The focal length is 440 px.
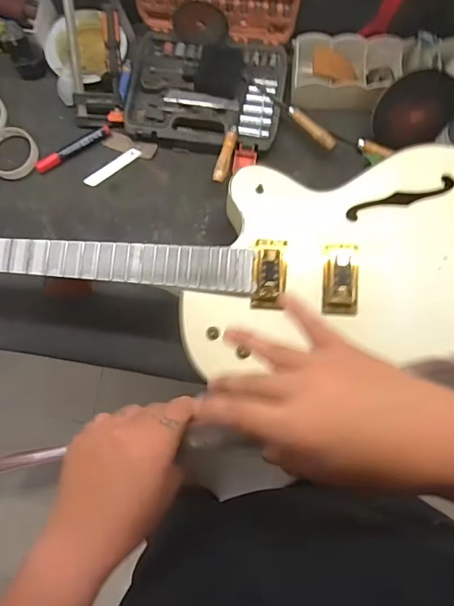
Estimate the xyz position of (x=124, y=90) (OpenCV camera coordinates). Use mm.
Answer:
(-173, -356, 734)

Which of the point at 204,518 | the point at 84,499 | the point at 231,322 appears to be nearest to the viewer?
the point at 84,499

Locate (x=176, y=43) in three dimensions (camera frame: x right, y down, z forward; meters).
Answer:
(-0.087, -0.435, 0.741)

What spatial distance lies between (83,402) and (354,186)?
897 mm

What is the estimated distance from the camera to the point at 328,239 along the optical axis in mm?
592

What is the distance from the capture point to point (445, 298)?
0.58 metres

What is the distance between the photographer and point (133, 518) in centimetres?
32.4

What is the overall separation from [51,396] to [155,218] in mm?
626

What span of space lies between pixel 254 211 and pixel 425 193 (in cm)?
23.4

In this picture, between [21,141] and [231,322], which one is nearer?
[231,322]

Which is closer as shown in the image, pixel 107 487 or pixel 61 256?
pixel 107 487

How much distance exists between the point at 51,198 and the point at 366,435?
0.63 m

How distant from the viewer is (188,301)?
1.868ft

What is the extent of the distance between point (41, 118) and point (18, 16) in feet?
0.55

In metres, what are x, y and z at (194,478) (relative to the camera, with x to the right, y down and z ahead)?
(-0.028, 0.150, 0.366)

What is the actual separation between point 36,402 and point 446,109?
1.03m

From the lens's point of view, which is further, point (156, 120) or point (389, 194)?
point (156, 120)

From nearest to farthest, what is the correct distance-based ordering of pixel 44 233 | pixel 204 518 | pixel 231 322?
pixel 204 518 → pixel 231 322 → pixel 44 233

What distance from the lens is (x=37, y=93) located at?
734mm

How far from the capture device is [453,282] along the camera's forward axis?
587 mm

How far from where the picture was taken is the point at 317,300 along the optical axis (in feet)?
1.87

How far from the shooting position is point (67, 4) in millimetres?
633

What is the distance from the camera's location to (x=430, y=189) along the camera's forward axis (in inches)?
23.90
